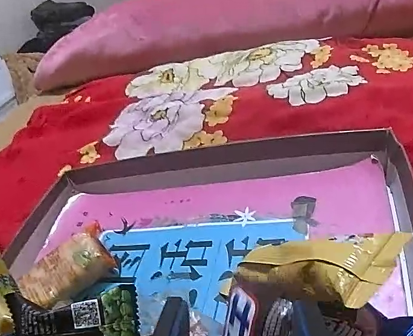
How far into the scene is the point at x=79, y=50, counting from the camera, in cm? The point at x=79, y=50 sits about 77.1 cm away.
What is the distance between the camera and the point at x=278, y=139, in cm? It's about 28.4 cm away.
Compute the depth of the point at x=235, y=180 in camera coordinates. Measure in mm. About 301 mm.
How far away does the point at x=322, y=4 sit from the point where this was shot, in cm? Roughly 56.4 cm.
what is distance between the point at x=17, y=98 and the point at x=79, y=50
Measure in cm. It comes to 105.6 cm.
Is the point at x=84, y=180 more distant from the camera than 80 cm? No.
